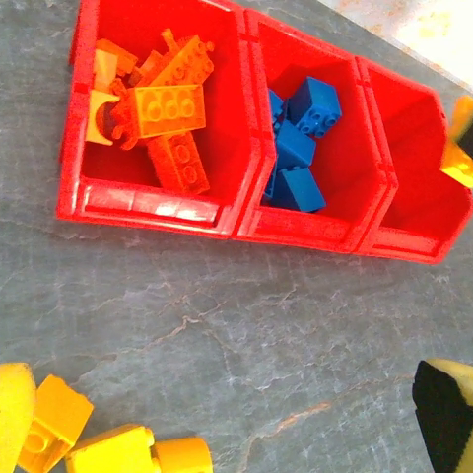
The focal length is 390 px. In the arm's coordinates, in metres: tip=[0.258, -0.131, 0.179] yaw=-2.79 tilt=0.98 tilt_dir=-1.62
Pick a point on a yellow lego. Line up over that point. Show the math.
Yellow lego: at (62, 411)
Spot straight below the gripper: (88, 397)
Gap right in the image ≈ -0.015 m
Gap up in the image ≈ -0.006 m
Image right, in the arm's axes = (cos(yaw), sin(yaw)) = (cos(-2.79), sin(-2.79)) = (-0.939, -0.344)
Image up, in the arm's axes = (-sin(yaw), cos(yaw)) = (0.344, -0.939)
Move = gap right · image right + gap up · image up = -0.015 · (-0.939, -0.344) + (-0.006) · (0.344, -0.939) = (0.012, 0.011) m
Goal = tip + move = (0.258, -0.131) + (0.012, 0.011) = (0.270, -0.120) m
Length of the move = √(0.012² + 0.011²) = 0.016 m
Lined up to begin with (within 0.02 m)? 0.016 < 0.02, so yes
